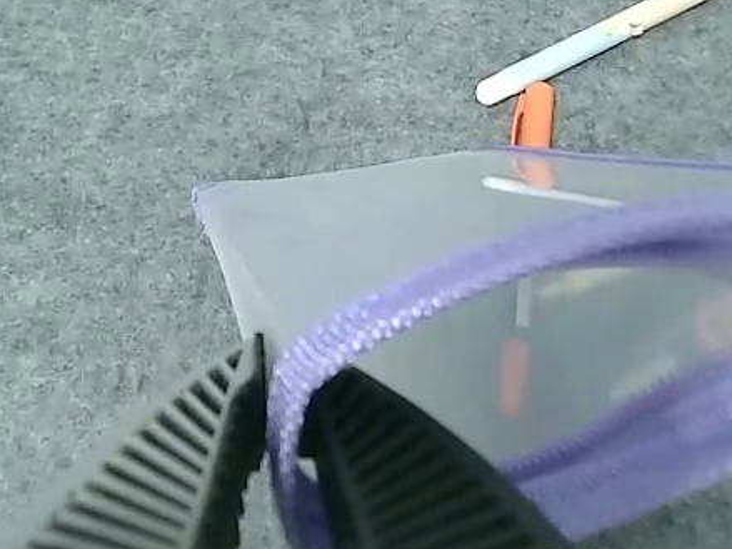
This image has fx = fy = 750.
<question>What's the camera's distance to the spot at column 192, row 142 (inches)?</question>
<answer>Approx. 12.5 inches.</answer>
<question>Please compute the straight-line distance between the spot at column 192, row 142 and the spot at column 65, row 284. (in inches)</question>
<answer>Approx. 3.1 inches.</answer>
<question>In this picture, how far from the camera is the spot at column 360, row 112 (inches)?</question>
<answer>Approx. 12.8 inches.</answer>
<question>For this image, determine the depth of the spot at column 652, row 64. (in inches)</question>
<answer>Approx. 13.3 inches.</answer>
